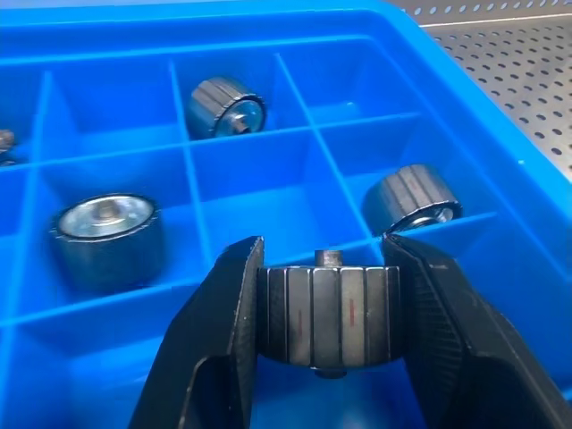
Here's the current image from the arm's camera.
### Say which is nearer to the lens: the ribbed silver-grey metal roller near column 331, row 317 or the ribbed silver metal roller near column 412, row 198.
The ribbed silver-grey metal roller.

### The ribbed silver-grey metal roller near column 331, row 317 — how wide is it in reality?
1.2 inches.

